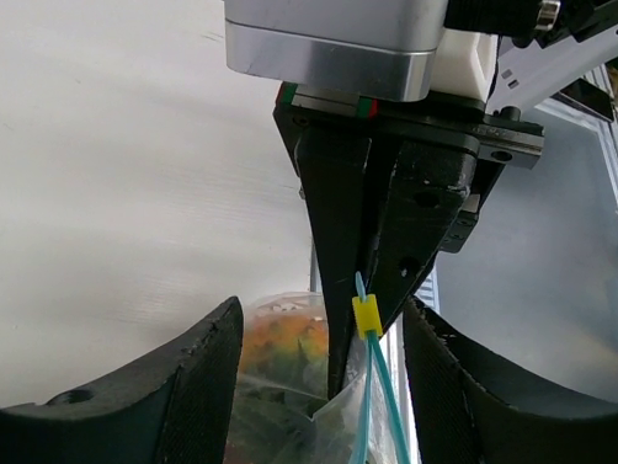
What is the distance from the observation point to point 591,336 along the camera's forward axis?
0.61m

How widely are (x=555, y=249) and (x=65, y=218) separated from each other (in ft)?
1.98

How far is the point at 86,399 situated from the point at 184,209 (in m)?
0.41

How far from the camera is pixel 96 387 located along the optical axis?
0.08 meters

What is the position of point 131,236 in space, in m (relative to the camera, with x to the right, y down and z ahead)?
(-0.159, 0.005, 0.437)

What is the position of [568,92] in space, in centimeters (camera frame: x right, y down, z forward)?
(45.3, -24.3, 82.7)

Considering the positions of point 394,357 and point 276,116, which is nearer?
point 276,116

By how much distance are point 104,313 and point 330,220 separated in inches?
11.57

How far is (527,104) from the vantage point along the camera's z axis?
40.9 cm

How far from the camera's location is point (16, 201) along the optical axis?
16.22 inches

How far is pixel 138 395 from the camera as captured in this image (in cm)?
7.6

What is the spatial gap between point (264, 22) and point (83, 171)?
0.39 meters

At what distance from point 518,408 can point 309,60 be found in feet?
0.28

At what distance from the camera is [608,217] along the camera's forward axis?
0.74 metres

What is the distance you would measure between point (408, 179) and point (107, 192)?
0.36 metres

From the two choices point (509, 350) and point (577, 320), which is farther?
point (577, 320)

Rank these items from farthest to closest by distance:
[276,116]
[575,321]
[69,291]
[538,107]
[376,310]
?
[538,107], [575,321], [69,291], [376,310], [276,116]

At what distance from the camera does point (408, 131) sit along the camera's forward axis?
14.6 centimetres

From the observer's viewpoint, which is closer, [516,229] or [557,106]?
[516,229]

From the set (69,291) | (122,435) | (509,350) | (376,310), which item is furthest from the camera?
(509,350)

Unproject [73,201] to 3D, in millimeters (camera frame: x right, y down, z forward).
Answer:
(-207, -27, 431)

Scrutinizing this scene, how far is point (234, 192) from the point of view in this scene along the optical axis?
49.6 centimetres

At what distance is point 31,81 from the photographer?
46.1 cm
